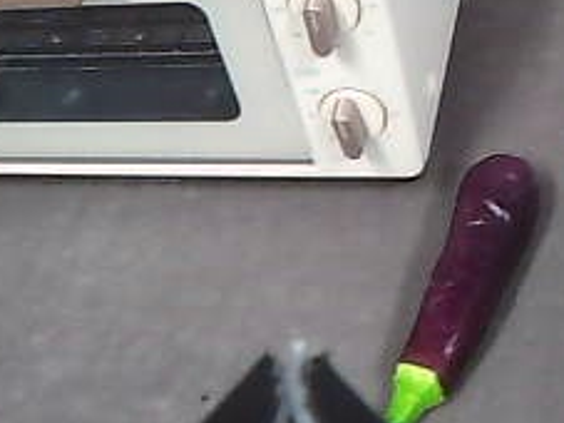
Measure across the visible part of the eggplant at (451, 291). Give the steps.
Physical size ≈ 3.7 cm
Opposite edges: (427, 283), (495, 307)
Apparent size = √((495 − 427)² + (307 − 283)²) = 72 px
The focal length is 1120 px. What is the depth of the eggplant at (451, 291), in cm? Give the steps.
Distance from the camera = focal length × physical size ÷ apparent size = 1120 × 3.7 ÷ 72 = 57.6 cm
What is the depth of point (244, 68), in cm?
59.8
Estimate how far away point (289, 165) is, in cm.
64.9
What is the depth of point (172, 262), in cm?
66.3
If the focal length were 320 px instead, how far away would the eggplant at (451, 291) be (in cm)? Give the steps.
Distance from the camera = focal length × physical size ÷ apparent size = 320 × 3.7 ÷ 72 = 16.4 cm
